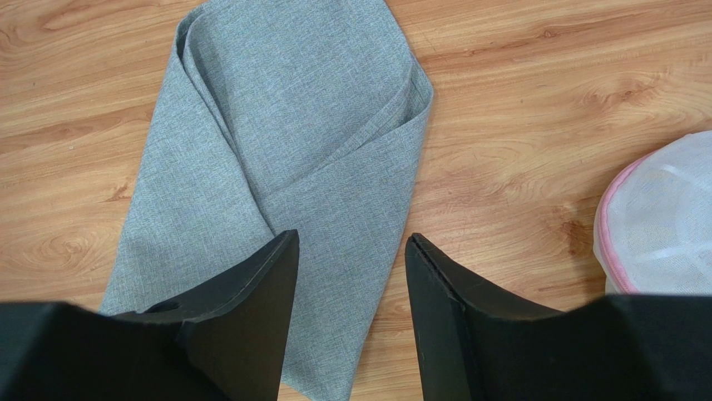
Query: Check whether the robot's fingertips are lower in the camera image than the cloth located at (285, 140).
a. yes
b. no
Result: a
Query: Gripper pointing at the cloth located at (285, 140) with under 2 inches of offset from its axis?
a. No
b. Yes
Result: a
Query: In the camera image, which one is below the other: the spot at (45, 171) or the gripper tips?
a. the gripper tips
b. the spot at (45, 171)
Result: a
